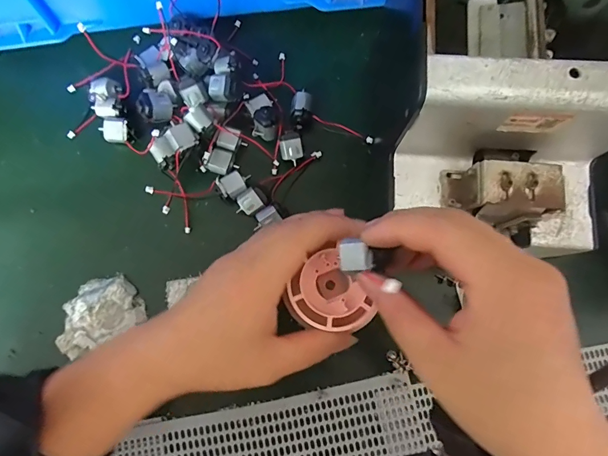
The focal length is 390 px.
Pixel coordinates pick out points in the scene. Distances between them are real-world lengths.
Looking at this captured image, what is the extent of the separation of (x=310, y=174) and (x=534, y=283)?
8.16 inches

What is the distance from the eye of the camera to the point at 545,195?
217mm

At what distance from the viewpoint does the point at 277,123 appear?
310mm

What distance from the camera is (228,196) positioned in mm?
307

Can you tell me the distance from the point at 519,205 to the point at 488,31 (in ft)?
0.312

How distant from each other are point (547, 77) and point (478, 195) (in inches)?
2.58

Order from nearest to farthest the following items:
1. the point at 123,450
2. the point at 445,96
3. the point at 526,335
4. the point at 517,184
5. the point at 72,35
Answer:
the point at 526,335, the point at 445,96, the point at 517,184, the point at 123,450, the point at 72,35

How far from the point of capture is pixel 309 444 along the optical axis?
283 mm

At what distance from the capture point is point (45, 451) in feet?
0.644

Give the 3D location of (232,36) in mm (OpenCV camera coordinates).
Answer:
(-61, -164, 338)

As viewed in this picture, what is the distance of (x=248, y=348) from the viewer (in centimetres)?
20.6

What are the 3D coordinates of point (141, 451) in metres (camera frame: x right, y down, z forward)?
(-0.117, 0.160, 0.282)

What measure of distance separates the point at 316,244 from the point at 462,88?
0.102m

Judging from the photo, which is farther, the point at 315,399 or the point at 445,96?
the point at 315,399

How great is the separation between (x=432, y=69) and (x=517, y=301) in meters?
0.109

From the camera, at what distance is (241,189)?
306 mm

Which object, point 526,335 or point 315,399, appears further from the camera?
point 315,399

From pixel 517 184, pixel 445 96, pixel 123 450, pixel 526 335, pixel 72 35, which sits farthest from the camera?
pixel 72 35

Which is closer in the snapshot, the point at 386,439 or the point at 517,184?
the point at 517,184

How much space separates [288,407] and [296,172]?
0.181 meters

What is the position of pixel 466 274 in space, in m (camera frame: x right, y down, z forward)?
(0.060, 0.017, 0.145)

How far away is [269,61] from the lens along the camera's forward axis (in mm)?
336

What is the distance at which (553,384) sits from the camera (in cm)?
14.1
